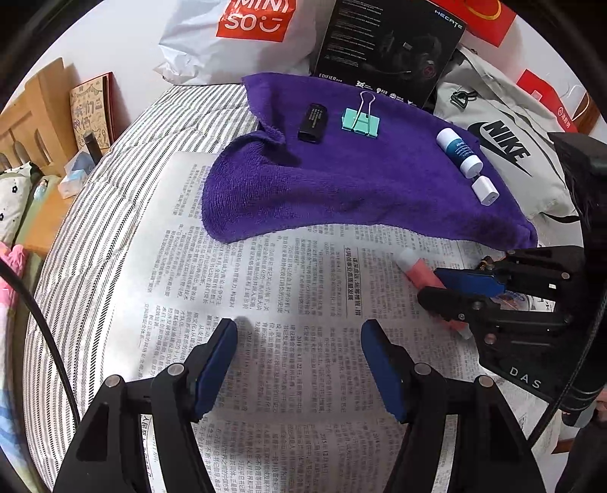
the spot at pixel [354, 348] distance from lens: 12.6 centimetres
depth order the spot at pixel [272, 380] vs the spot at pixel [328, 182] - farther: the spot at pixel [328, 182]
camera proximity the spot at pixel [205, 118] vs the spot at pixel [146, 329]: the spot at pixel [146, 329]
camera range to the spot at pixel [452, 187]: 22.4 centimetres
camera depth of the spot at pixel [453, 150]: 24.4 centimetres
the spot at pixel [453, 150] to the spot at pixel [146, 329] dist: 38.2 centimetres
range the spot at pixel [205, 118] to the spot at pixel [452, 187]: 29.7 centimetres
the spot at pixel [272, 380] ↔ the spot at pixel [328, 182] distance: 11.8 centimetres
